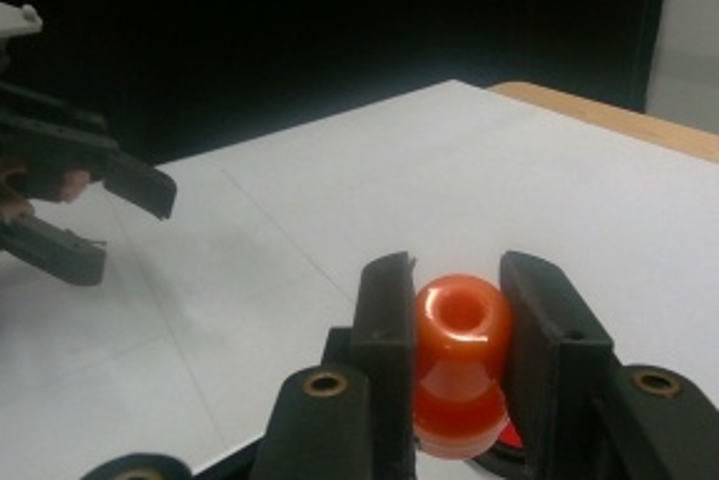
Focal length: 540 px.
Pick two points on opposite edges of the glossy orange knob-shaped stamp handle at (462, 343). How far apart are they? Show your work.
Real span ≈ 3.4 cm
Opposite edges: (460, 459), (464, 275)
Span in the image = √((464 − 460)² + (459 − 275)²) = 184 px
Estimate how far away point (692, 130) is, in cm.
50.5
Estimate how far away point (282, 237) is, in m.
0.373
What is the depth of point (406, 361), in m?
0.074
